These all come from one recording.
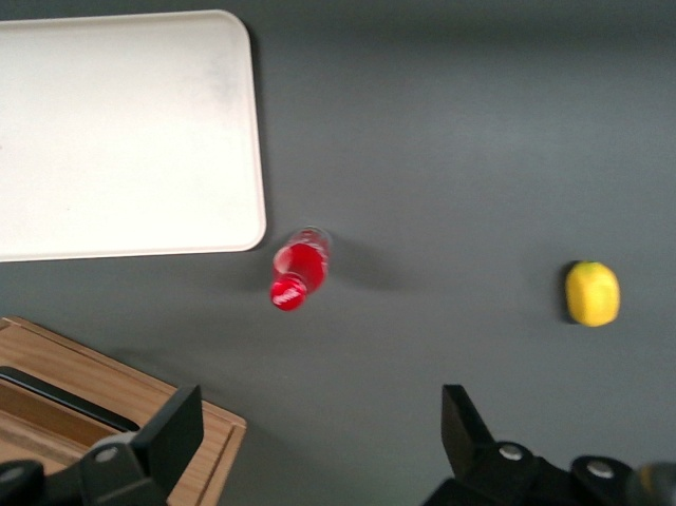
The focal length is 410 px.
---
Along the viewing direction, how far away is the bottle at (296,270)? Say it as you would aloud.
Fourteen inches.
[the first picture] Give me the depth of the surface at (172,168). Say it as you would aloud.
Nineteen inches.
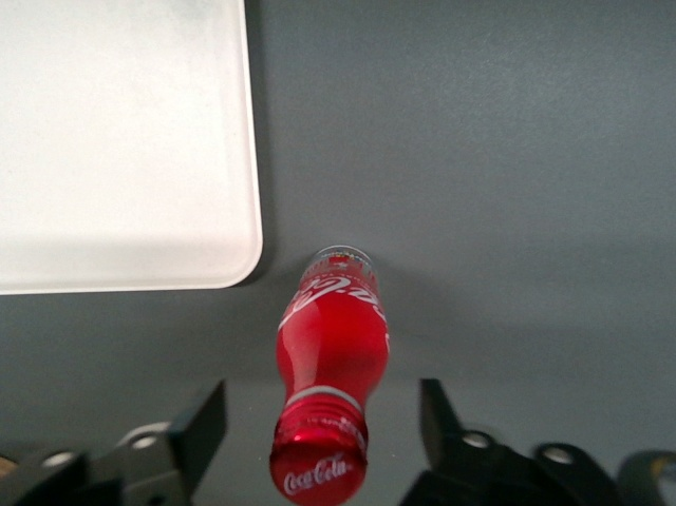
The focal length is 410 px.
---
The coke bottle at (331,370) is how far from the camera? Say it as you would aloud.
Five inches.
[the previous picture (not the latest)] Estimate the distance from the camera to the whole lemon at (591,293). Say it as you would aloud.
Eighteen inches.
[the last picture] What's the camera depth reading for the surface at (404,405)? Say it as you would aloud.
Twelve inches.
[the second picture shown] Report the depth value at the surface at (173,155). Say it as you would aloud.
Eleven inches.
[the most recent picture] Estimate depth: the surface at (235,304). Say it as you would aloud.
Eleven inches.
